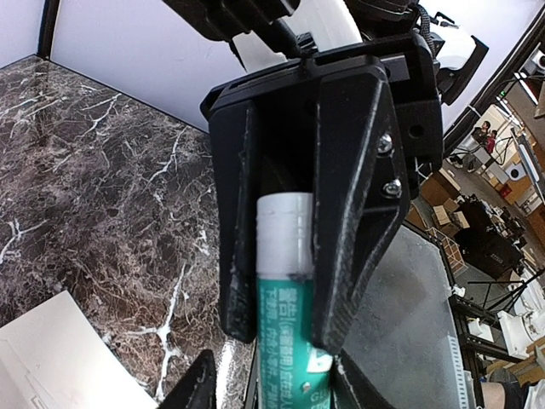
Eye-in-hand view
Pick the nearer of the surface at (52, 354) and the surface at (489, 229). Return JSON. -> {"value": "surface at (52, 354)"}
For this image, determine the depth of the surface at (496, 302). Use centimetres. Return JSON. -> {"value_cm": 230}
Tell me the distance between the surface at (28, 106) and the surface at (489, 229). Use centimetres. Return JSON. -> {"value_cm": 367}
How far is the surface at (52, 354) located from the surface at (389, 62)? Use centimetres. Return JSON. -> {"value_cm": 35}
